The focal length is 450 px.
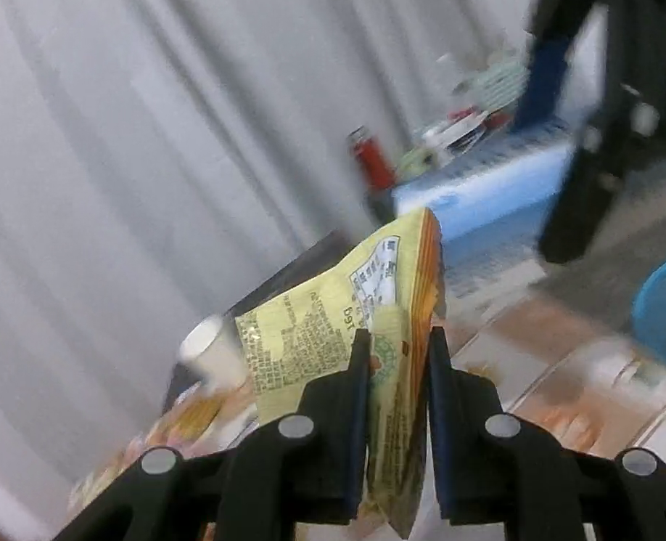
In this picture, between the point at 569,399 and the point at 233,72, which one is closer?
the point at 569,399

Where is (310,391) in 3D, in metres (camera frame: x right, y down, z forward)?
(-0.005, 0.026, 0.095)

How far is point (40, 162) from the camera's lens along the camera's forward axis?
1.05 metres

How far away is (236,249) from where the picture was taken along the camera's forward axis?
1285 mm

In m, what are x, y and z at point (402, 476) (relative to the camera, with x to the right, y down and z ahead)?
(0.015, 0.050, 0.098)

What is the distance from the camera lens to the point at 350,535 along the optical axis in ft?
0.93

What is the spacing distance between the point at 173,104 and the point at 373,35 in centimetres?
68.5

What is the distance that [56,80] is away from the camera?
1028 mm

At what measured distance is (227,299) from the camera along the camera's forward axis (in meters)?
1.30

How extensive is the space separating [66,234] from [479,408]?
51.56 inches

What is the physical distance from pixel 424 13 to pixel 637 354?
1439 millimetres

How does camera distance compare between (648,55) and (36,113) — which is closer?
(648,55)

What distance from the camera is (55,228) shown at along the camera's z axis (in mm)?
1101

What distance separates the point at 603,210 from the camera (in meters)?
0.12

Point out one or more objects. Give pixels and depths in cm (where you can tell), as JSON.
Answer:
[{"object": "yellow snack wrapper", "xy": [355, 308], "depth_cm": 13.1}, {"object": "blue box", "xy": [492, 200]}, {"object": "tiled table", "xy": [630, 389], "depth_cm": 23.3}]

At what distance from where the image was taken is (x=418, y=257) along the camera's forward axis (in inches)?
4.73

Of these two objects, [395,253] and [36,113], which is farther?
[36,113]

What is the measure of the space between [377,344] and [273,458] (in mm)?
49
